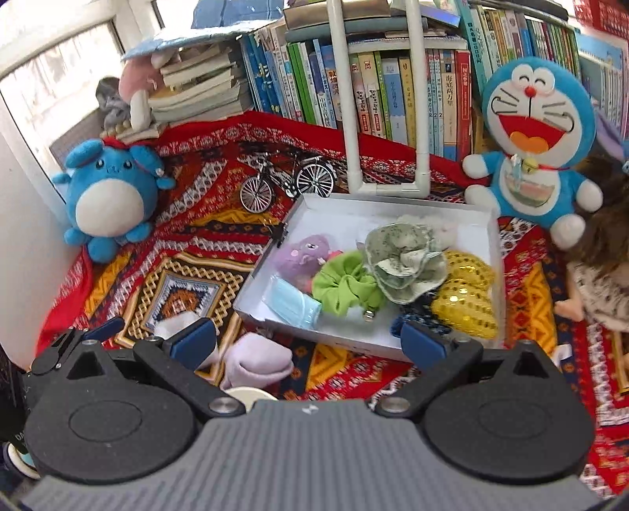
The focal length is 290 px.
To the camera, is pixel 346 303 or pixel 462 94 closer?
pixel 346 303

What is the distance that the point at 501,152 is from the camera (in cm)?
34.7

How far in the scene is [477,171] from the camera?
0.377 meters

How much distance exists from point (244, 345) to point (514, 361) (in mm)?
264

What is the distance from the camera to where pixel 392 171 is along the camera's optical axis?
45.6 cm

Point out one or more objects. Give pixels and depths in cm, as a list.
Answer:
- purple plush (300,257): 35.0 cm
- floral scrunchie (400,259): 29.6 cm
- pale pink sock (255,364): 27.3 cm
- white box (496,239): 32.1 cm
- green scrunchie (346,289): 29.7 cm
- blue face mask (292,300): 33.3 cm

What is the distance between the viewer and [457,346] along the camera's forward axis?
82mm

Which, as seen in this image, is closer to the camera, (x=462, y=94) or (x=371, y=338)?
(x=371, y=338)

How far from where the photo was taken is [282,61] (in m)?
0.382

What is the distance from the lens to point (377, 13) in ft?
1.047

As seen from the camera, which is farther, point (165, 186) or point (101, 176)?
point (165, 186)

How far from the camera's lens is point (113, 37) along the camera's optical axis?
484 millimetres

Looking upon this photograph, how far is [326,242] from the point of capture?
384mm

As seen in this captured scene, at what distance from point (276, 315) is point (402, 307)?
15.4 centimetres

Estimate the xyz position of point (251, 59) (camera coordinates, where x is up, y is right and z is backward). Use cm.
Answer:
(29.8, -9.1, -38.0)

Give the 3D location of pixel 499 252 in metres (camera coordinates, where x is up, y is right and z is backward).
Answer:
(-0.002, 0.229, -0.302)

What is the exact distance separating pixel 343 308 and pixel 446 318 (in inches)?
4.07

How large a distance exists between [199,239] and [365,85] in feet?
1.240
